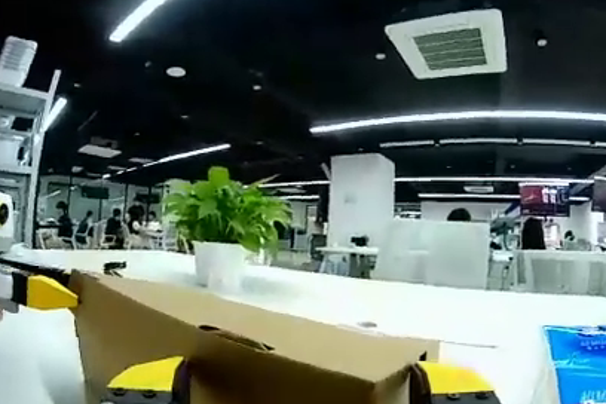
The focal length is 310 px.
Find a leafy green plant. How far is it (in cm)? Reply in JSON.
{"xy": [220, 210], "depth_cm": 80.1}
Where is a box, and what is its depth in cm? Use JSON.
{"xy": [299, 400], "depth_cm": 9.3}
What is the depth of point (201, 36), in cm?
249.3
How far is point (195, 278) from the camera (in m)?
0.964
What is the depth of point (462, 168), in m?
5.015
